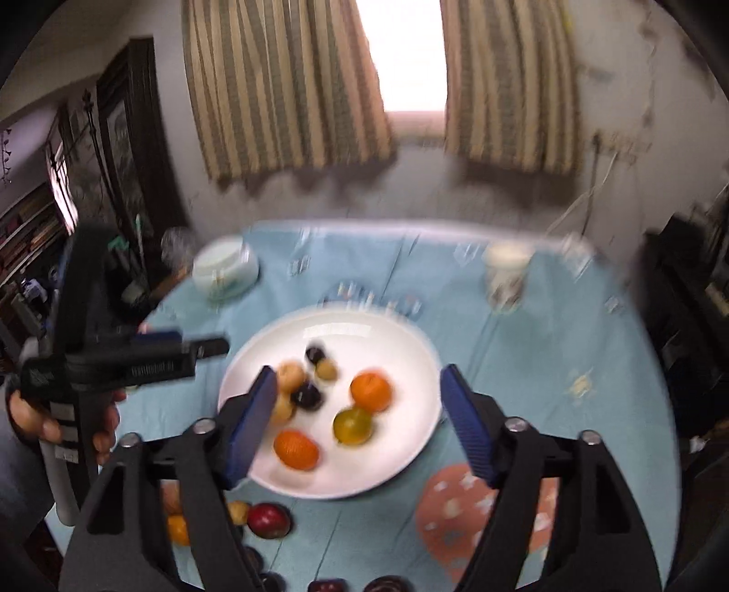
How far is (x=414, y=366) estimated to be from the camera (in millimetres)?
311

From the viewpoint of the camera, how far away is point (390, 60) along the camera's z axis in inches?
27.72

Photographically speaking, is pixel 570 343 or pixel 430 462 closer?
pixel 430 462

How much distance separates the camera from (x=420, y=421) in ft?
0.832

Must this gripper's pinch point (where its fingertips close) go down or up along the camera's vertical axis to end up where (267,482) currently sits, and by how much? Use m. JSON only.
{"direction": "down", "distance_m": 0.131}

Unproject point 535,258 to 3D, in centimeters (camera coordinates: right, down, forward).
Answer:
(32.3, -7.3, 44.4)

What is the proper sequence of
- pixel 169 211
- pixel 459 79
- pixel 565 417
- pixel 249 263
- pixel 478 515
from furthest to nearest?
pixel 169 211
pixel 459 79
pixel 249 263
pixel 565 417
pixel 478 515

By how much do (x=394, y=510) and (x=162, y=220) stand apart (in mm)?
1704

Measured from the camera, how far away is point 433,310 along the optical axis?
396mm

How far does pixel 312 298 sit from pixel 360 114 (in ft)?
2.230

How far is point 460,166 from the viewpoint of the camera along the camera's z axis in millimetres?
875

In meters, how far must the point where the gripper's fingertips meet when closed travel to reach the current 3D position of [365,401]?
0.152

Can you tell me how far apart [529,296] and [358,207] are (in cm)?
86.0

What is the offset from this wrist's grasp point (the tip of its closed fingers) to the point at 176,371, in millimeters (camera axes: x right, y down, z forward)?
(-111, 7, 8)

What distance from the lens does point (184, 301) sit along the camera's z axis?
498mm

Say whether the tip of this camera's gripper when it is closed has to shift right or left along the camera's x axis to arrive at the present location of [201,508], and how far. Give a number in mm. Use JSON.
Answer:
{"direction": "left", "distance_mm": 38}

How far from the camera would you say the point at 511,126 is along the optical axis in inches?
23.69

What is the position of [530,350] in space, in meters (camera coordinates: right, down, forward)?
(0.217, 0.067, 0.308)

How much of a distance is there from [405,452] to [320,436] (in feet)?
0.310

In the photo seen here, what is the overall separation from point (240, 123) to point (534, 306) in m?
1.190

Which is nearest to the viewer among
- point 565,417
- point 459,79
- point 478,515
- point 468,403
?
point 468,403

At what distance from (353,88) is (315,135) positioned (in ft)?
0.667

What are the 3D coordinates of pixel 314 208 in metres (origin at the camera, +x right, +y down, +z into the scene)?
(-0.204, -0.388, 1.168)

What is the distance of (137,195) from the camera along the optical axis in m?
1.147

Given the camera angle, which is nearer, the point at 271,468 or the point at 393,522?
the point at 393,522

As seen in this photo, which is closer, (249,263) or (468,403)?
(468,403)

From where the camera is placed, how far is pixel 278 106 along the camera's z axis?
800 millimetres
